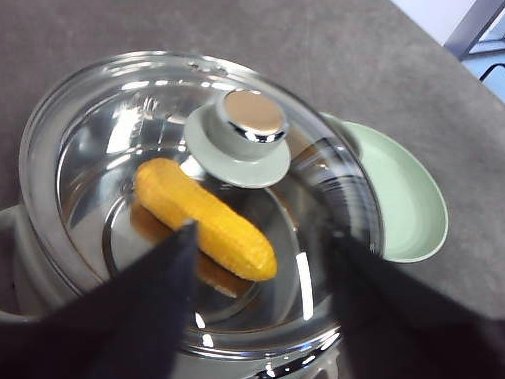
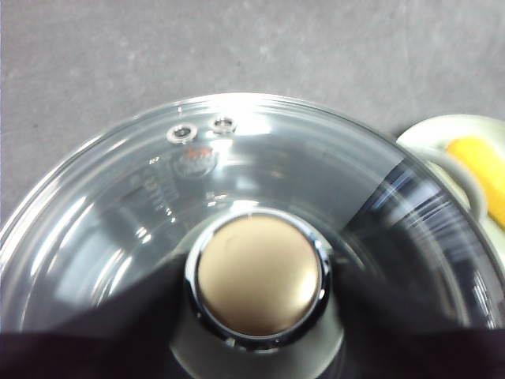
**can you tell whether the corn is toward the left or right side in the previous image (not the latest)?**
Left.

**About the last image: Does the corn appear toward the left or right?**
Right.

